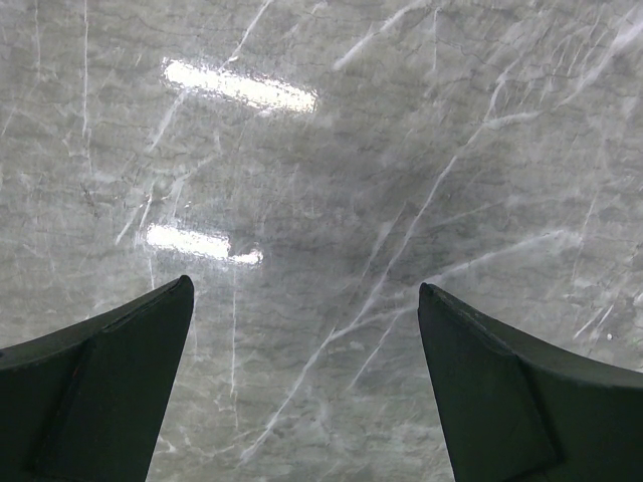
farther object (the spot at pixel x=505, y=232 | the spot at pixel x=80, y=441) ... the spot at pixel x=505, y=232
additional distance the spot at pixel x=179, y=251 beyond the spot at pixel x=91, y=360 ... 13 cm
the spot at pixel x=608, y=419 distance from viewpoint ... 5 cm
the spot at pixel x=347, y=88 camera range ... 20 cm
